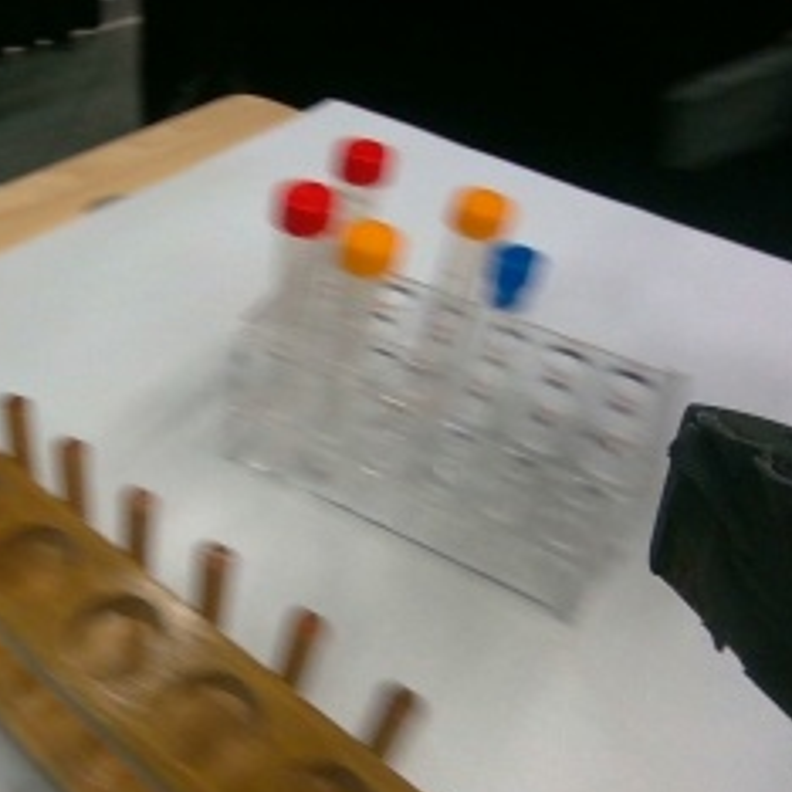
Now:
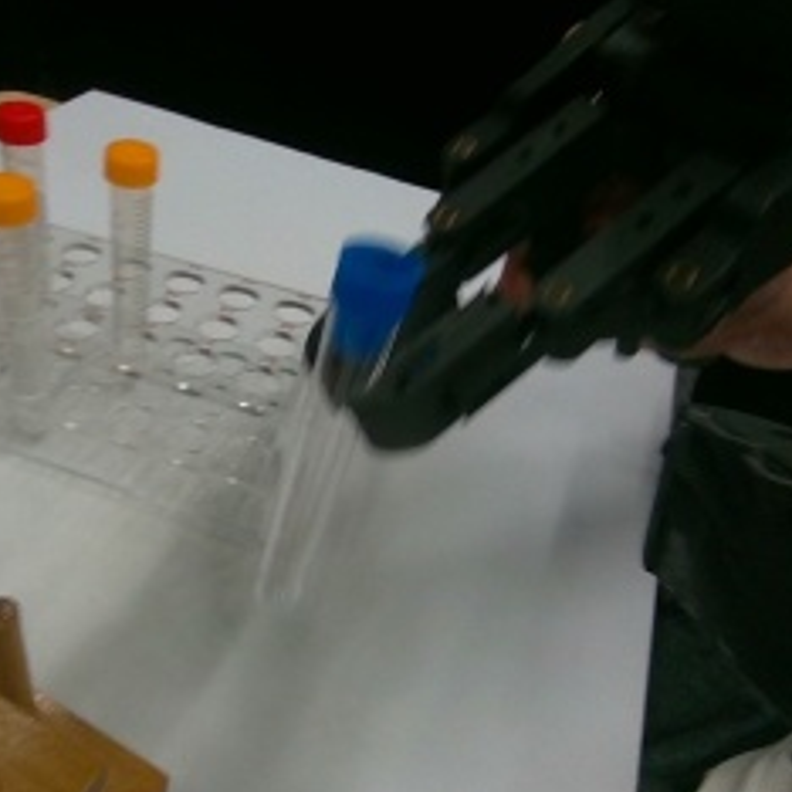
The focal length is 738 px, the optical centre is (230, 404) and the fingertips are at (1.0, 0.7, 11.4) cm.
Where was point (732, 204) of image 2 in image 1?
out of view
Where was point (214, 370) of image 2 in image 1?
[549, 440]
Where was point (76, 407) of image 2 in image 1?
[381, 455]
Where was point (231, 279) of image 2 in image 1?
[552, 337]
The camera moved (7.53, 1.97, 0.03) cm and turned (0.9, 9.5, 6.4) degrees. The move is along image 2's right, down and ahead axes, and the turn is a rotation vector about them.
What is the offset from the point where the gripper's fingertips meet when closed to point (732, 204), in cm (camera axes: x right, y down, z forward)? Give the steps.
Match in image 1: out of view, so can't triangulate
Depth by eye ≈ 13.8 cm
Right of the camera = (x - centre x) * depth / focal length = (732 - 230) * 13.8 / 738 = 9.4 cm
Down from the camera = (y - centre y) * depth / focal length = (204 - 404) * 13.8 / 738 = -3.7 cm
Offset = (right, down, depth) - fingertips = (9.4, -3.7, 13.8) - (1.0, 0.7, 11.4) = (8.4, -4.4, 2.4) cm
Between the fingers? no
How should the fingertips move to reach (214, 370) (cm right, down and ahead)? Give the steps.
Match in image 1: (549, 440)
Lens distortion: small
Corrected for the turn = (549, 440) rotated by (-0.9, -9.5, -6.4) degrees = (415, 422)
Shift in x = 415 - 214 = 201 px
Pixels from centre = 415 - 230 = 185 px
Depth = (focal length * move right - pixels from centre * move ahead) / shift = (738 * 7.53 - 185 * 0.03) / 201 = (5557.14 - 5.55) / 201 = 5551.59 / 201 = 27.6 cm
Right of the camera = (x - centre x) * depth / focal length = (214 - 230) * 27.6 / 738 = -0.6 cm
Down from the camera = (y - centre y) * depth / focal length = (370 - 404) * 27.6 / 738 = -1.3 cm
Offset = (right, down, depth) - fingertips = (-0.6, -1.3, 27.6) - (1.0, 0.7, 11.4) = (-1.6, -2.0, 16.2) cm
Between the fingers? no
